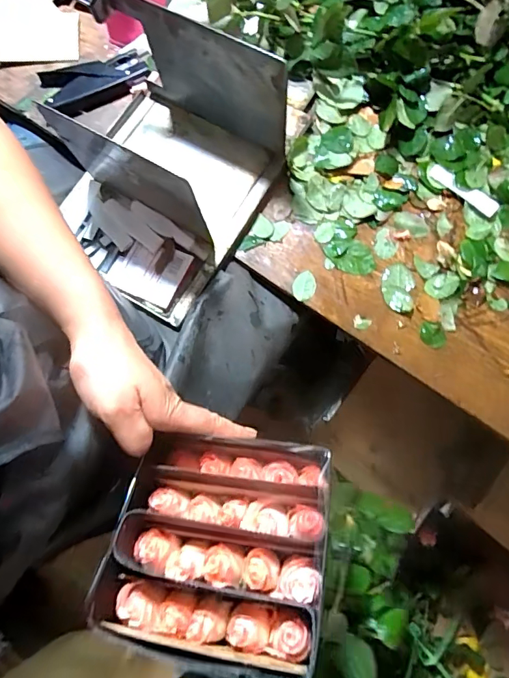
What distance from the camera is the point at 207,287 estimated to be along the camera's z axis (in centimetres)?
51.2

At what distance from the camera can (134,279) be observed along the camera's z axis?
0.527 metres

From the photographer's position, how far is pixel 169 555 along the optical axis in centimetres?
37.6

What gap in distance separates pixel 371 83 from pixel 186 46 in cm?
25.1

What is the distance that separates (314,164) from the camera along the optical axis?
55.1 centimetres

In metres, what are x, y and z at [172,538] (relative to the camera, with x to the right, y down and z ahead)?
(-0.063, 0.147, 0.380)

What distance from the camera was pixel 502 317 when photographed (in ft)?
1.694

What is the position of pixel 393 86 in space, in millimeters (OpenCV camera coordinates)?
(182, -335, 536)

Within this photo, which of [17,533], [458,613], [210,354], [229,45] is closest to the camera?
[17,533]

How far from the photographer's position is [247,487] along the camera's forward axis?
0.365 meters

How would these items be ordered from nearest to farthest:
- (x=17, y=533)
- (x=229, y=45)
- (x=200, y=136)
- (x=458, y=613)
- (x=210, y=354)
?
(x=17, y=533), (x=229, y=45), (x=210, y=354), (x=200, y=136), (x=458, y=613)

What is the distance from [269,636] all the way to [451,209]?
1.557ft

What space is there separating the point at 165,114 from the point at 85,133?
7.74 inches

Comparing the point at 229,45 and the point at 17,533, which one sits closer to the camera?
the point at 17,533

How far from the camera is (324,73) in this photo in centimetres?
54.0

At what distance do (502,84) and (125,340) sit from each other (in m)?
0.560

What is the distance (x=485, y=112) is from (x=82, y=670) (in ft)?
2.314

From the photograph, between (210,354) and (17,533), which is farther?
(210,354)

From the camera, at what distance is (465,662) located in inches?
44.88

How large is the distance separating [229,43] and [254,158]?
6.26 inches

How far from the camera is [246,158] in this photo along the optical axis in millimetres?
549

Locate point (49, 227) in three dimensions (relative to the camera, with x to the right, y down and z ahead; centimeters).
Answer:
(-15.6, -9.0, 34.0)

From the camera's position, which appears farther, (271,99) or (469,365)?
(469,365)
